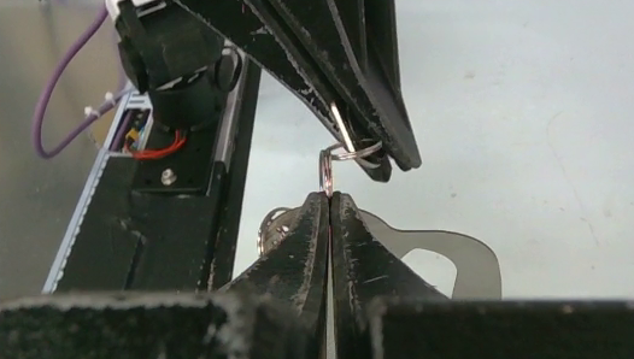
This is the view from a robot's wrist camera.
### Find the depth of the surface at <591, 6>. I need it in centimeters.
65.2 centimeters

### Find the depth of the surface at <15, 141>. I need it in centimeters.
54.7 centimeters

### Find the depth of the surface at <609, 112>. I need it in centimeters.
53.2 centimeters

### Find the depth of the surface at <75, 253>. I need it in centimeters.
45.4 centimeters

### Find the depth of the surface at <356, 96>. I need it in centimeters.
16.1 centimeters

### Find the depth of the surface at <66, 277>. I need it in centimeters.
43.9 centimeters

